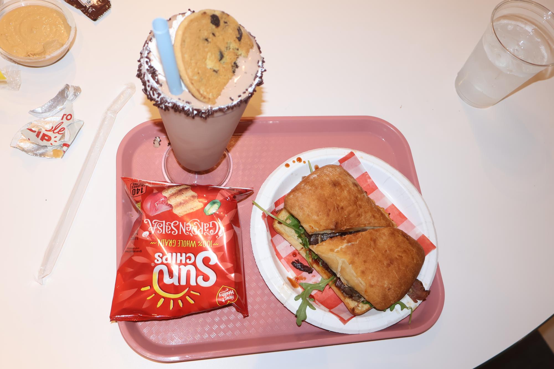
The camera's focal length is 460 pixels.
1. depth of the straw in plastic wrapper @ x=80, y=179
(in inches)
21.8 in from the camera.
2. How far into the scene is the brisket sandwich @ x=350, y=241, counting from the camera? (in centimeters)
Depth: 54.0 cm.
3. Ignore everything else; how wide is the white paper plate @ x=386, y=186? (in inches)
roughly 8.9 in
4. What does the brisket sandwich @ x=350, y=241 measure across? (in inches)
It measures about 4.2 in.
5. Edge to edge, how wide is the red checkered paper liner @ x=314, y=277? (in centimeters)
Something like 15.1 cm.
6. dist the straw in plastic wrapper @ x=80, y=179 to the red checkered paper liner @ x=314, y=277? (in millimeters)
Straight line: 303 mm.
